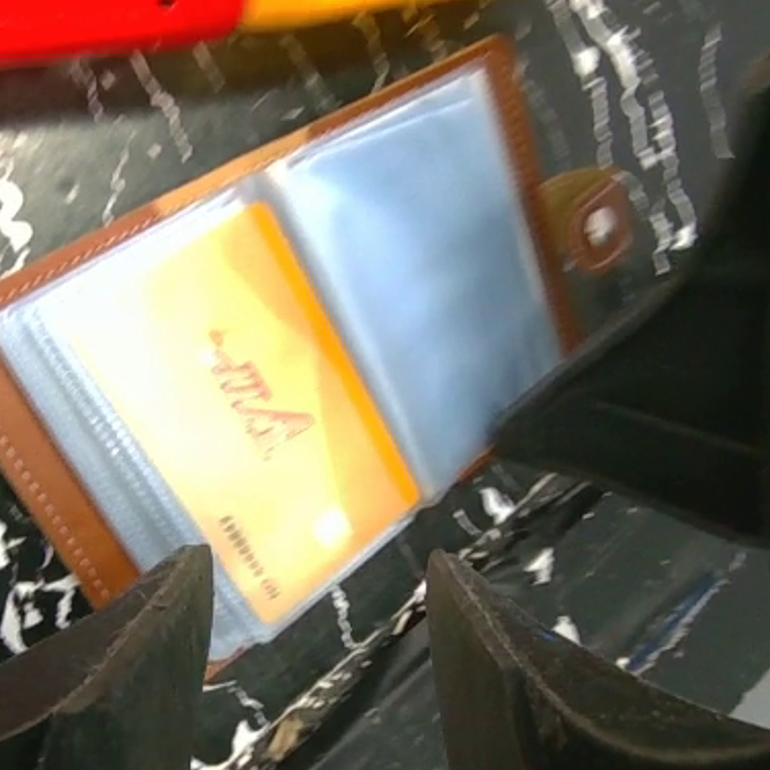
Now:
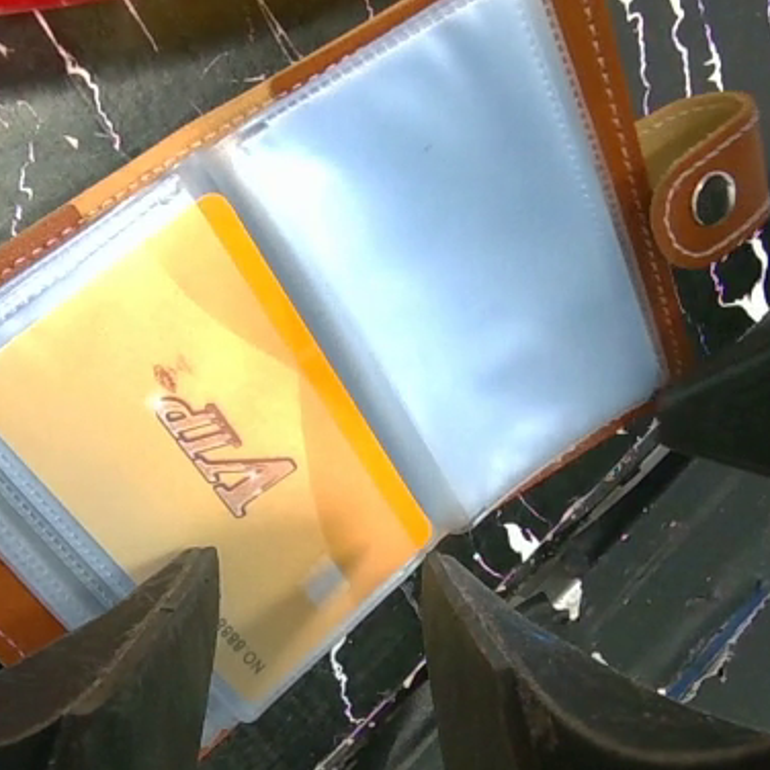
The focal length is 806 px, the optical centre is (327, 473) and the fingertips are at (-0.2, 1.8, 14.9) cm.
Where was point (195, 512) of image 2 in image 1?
[230, 450]
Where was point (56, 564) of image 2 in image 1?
[117, 476]
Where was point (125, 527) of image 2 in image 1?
[175, 454]
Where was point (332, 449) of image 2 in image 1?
[342, 412]
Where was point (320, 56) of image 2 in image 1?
[343, 113]
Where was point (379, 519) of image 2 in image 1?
[378, 478]
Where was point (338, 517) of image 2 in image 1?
[346, 470]
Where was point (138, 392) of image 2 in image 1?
[194, 346]
